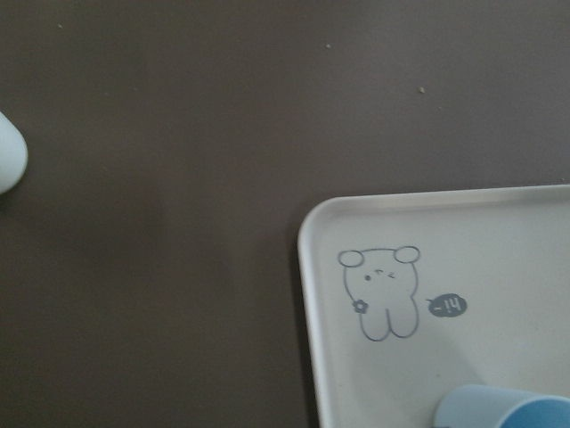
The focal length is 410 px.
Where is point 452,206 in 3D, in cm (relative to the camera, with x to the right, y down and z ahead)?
(12.4, -0.7, 30.8)

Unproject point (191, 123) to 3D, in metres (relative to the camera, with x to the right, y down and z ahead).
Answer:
(-0.069, -0.069, 0.306)

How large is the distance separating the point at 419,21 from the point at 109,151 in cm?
26.3

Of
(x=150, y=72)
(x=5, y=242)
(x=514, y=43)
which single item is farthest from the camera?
(x=514, y=43)

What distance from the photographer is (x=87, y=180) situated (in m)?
0.292

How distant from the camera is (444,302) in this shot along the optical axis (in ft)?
0.967

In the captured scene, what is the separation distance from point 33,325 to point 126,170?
0.119 m

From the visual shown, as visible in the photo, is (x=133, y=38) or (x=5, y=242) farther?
(x=133, y=38)

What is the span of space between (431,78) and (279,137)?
0.132 meters

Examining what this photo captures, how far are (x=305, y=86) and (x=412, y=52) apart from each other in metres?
0.092

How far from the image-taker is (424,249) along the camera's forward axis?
0.986ft

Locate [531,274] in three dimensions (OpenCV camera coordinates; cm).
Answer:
(18.1, 4.2, 30.4)

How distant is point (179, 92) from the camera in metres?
0.309

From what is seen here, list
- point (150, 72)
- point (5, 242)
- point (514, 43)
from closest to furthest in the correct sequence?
point (5, 242) < point (150, 72) < point (514, 43)

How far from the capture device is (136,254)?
285 mm

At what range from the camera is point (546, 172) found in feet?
1.055

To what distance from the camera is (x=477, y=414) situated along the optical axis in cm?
26.0

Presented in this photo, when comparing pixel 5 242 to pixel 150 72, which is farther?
pixel 150 72

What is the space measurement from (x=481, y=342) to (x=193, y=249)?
0.213m

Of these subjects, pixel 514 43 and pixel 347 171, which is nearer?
pixel 347 171

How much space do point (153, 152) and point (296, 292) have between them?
144 mm

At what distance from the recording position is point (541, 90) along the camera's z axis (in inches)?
13.16

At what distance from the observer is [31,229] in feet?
0.930
